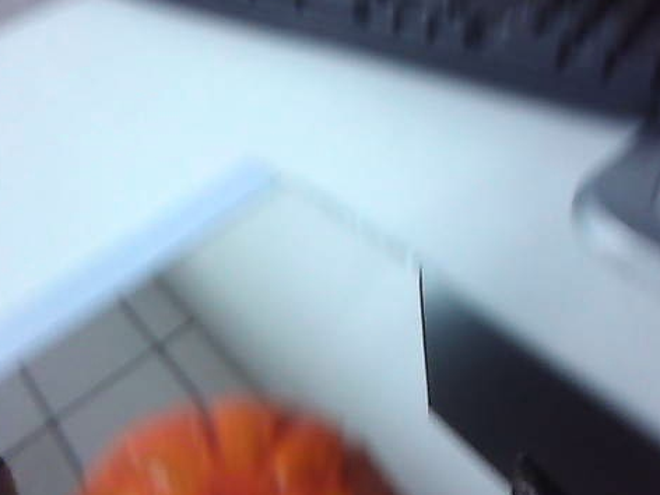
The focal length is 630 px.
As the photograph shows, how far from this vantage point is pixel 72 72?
367 millimetres

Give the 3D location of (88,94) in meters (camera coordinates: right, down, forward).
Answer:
(-0.133, -0.084, 0.346)

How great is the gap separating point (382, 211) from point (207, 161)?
0.090m

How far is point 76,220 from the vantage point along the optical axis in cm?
27.3

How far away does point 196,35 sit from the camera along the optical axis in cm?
37.8

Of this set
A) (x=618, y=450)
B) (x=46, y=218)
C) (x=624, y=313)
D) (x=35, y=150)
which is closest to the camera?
(x=618, y=450)

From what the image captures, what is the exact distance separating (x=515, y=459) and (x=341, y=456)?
0.101 metres

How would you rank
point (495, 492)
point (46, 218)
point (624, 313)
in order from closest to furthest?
point (495, 492) → point (624, 313) → point (46, 218)

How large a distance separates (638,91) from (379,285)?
12.8 cm

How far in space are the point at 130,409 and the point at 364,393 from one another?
74mm

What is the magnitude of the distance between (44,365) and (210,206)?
0.088 m

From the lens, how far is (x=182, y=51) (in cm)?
36.8

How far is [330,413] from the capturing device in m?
0.193

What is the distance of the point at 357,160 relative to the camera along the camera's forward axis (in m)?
0.278

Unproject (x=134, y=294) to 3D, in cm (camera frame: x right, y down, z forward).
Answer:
(-7.2, 1.7, 23.6)

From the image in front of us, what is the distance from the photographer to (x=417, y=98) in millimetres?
304

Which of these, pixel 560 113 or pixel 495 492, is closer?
pixel 495 492

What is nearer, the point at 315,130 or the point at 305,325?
the point at 305,325

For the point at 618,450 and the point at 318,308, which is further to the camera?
the point at 318,308

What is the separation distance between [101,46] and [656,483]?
0.361m

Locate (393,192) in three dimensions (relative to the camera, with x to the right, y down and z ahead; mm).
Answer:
(26, -23, 260)

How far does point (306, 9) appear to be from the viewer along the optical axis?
0.335 m

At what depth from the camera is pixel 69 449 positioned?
196 millimetres
